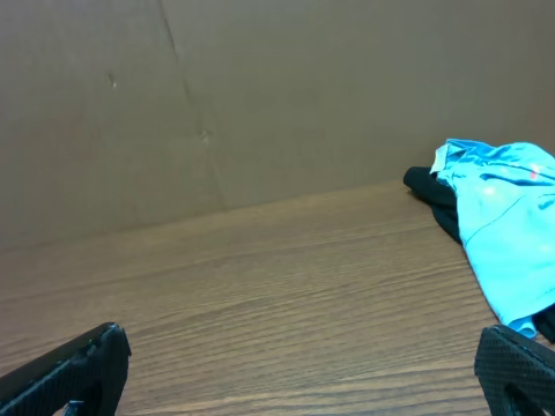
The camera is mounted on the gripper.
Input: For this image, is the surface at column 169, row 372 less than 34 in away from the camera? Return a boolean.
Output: True
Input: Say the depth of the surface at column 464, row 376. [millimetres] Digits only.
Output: 275
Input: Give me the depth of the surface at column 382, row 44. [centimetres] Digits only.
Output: 52.7
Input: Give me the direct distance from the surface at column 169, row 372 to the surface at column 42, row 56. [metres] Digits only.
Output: 0.470
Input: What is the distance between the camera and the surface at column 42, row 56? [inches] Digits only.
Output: 21.3
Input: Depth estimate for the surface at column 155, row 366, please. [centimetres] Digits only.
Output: 35.8
